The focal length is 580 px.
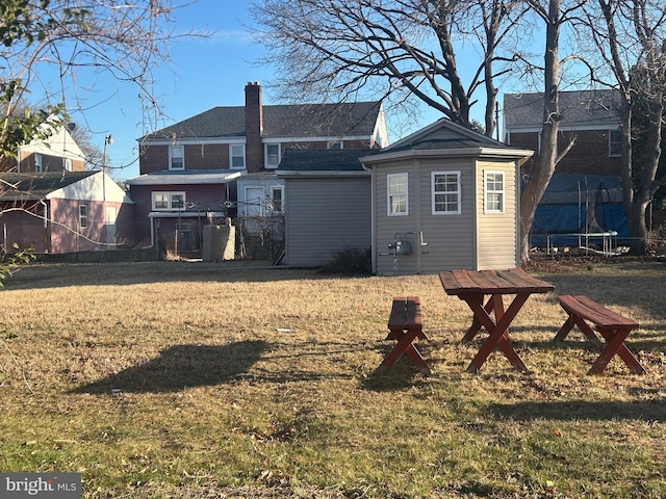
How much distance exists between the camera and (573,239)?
972 inches

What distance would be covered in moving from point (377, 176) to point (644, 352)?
406 inches

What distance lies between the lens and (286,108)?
33.8 metres

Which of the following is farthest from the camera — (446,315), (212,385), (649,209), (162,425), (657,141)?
(649,209)

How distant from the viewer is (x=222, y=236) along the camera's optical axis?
23.4 metres

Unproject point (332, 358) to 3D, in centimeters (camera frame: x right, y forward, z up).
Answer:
(-1, 623, -117)

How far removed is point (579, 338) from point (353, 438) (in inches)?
159

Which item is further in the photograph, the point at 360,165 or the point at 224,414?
the point at 360,165

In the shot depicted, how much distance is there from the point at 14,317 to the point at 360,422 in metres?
6.97

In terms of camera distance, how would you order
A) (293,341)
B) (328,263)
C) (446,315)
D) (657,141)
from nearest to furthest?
(293,341) < (446,315) < (328,263) < (657,141)

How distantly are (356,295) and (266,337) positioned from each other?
4.01 m

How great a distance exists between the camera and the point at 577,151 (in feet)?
100

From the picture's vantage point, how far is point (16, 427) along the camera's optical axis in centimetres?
435

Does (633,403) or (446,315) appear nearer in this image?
(633,403)

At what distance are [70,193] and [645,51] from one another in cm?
2462

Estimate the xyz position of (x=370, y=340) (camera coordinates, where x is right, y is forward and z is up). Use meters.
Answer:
(0.46, 7.01, -1.10)

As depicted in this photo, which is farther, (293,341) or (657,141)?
(657,141)

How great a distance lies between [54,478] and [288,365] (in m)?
2.88

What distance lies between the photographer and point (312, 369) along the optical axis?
19.1ft

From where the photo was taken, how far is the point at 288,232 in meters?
18.1

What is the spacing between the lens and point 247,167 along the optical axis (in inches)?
1276

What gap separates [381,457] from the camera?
3.67 meters

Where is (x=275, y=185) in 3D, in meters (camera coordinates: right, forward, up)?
(-2.94, 29.48, 3.25)
